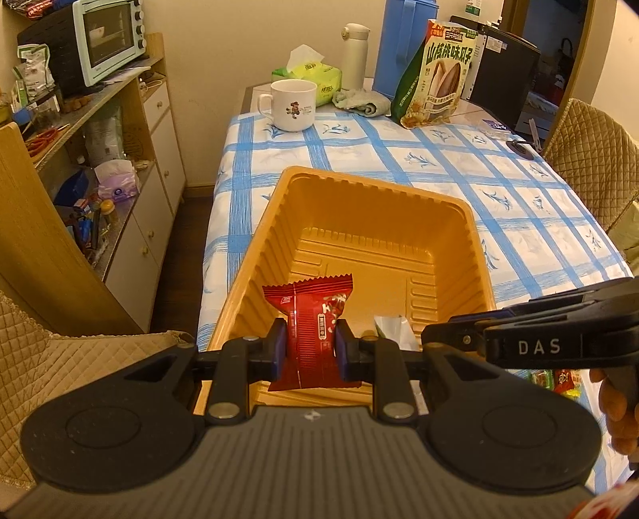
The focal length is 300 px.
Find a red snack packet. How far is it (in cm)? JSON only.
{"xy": [313, 331], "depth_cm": 14.5}
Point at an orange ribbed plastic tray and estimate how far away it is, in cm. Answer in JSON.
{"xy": [400, 191], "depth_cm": 30.5}
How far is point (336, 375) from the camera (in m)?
0.135
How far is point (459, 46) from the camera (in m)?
0.447
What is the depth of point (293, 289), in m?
0.159
